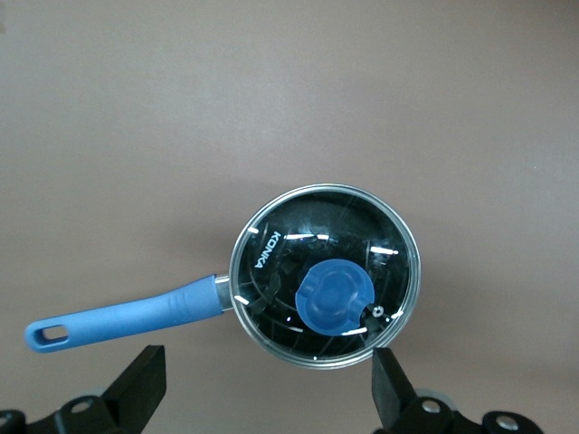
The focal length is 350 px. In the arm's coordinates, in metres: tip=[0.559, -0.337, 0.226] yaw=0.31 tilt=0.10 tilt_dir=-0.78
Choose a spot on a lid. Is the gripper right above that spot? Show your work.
Lid: pixel (271, 262)
Spot straight below the gripper: (272, 267)
Error right in the picture ≈ -0.001 m
Error up in the picture ≈ 0.004 m
Picture right, in the arm's axes = (cos(yaw), sin(yaw)) = (cos(0.31), sin(0.31)) = (0.952, 0.305)
Picture up, in the arm's axes = (-sin(yaw), cos(yaw)) = (-0.305, 0.952)
Move = error right × picture right + error up × picture up = -0.001 × (0.952, 0.305) + 0.004 × (-0.305, 0.952) = (-0.002, 0.004) m
Target = tip + move = (0.559, -0.337) + (-0.002, 0.004) = (0.557, -0.333) m
Distance to move = √((-0.002)² + 0.004²) = 0.004 m
Lined up (within 0.02 m)? 0.004 < 0.02, so yes
